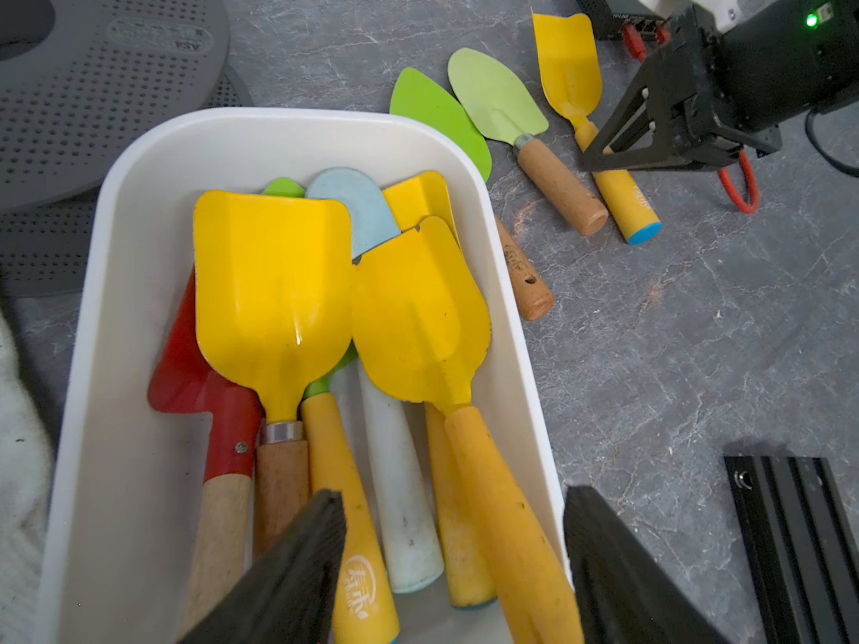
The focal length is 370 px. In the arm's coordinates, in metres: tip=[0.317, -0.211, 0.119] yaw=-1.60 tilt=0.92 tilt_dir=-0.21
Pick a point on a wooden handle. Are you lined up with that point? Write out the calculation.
Wooden handle: pixel (575, 201)
Where the gripper would land if it went straight down: (408, 498)
Error right in the picture ≈ 0.105 m
Error up in the picture ≈ 0.168 m
Picture right, in the arm's axes = (cos(yaw), sin(yaw)) = (cos(-1.60), sin(-1.60)) = (-0.029, -1.000)
Picture up, in the arm's axes = (-sin(yaw), cos(yaw)) = (1.000, -0.029)
Move = error right · picture right + error up · picture up = 0.105 · (-0.029, -1.000) + 0.168 · (1.000, -0.029) = (0.165, -0.110) m
New position = tip + move = (0.317, -0.211) + (0.165, -0.110) = (0.482, -0.321) m
Distance to move = √(0.165² + (-0.110)²) = 0.198 m
Lined up (within 0.02 m)? 0.198 ≥ 0.02, so no
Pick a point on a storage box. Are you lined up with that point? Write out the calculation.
Storage box: pixel (131, 453)
Where the gripper would land if it went straight down: (408, 498)
Error right in the picture ≈ -0.107 m
Error up in the picture ≈ 0.016 m
Picture right, in the arm's axes = (cos(yaw), sin(yaw)) = (cos(-1.60), sin(-1.60)) = (-0.029, -1.000)
Picture up, in the arm's axes = (-sin(yaw), cos(yaw)) = (1.000, -0.029)
Move = error right · picture right + error up · picture up = -0.107 · (-0.029, -1.000) + 0.016 · (1.000, -0.029) = (0.019, 0.107) m
New position = tip + move = (0.317, -0.211) + (0.019, 0.107) = (0.336, -0.104) m
Distance to move = √(0.019² + 0.107²) = 0.109 m
Lined up (within 0.02 m)? 0.109 ≥ 0.02, so no
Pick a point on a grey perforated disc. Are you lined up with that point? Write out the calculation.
Grey perforated disc: pixel (53, 67)
Where the gripper would land if it went straight down: (408, 498)
Error right in the picture ≈ -0.168 m
Error up in the picture ≈ 0.160 m
Picture right, in the arm's axes = (cos(yaw), sin(yaw)) = (cos(-1.60), sin(-1.60)) = (-0.029, -1.000)
Picture up, in the arm's axes = (-sin(yaw), cos(yaw)) = (1.000, -0.029)
Move = error right · picture right + error up · picture up = -0.168 · (-0.029, -1.000) + 0.160 · (1.000, -0.029) = (0.165, 0.163) m
New position = tip + move = (0.317, -0.211) + (0.165, 0.163) = (0.482, -0.048) m
Distance to move = √(0.165² + 0.163²) = 0.232 m
Lined up (within 0.02 m)? 0.232 ≥ 0.02, so no
